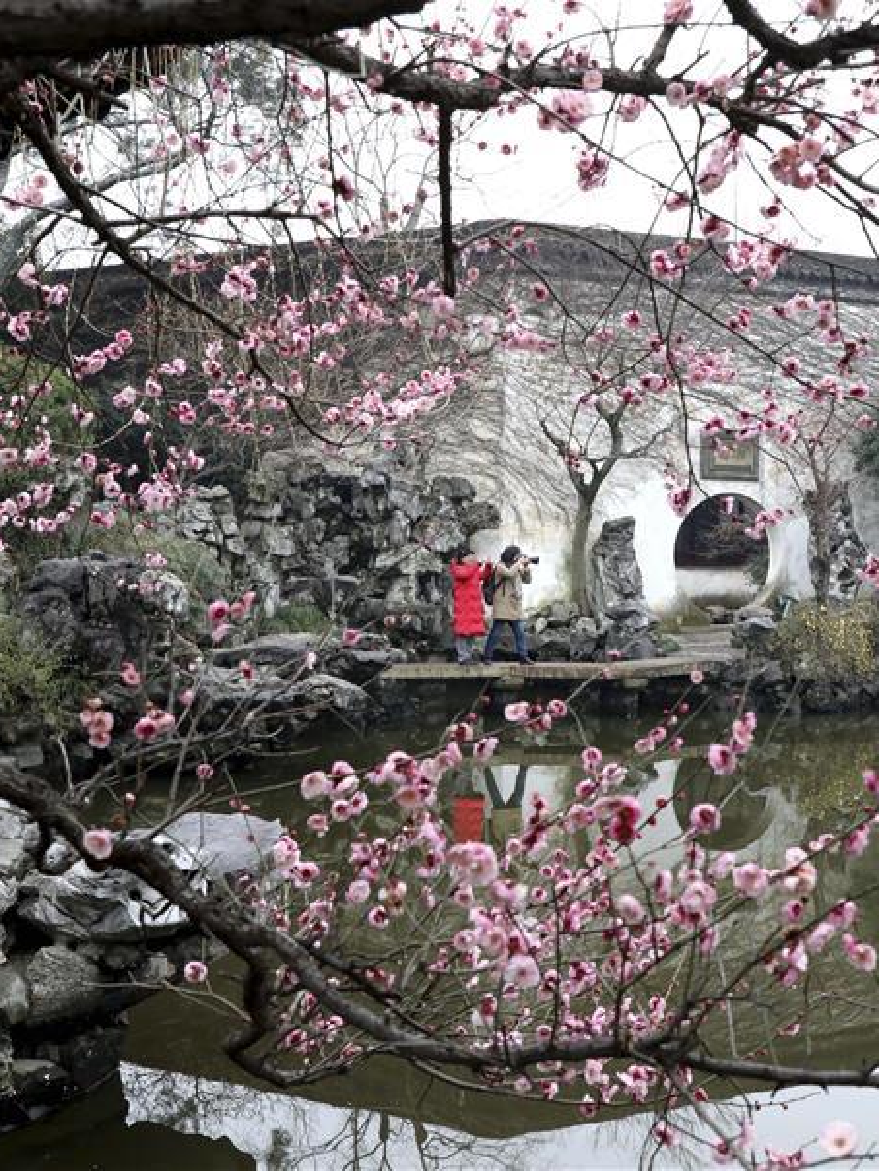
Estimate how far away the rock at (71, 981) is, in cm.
456.6
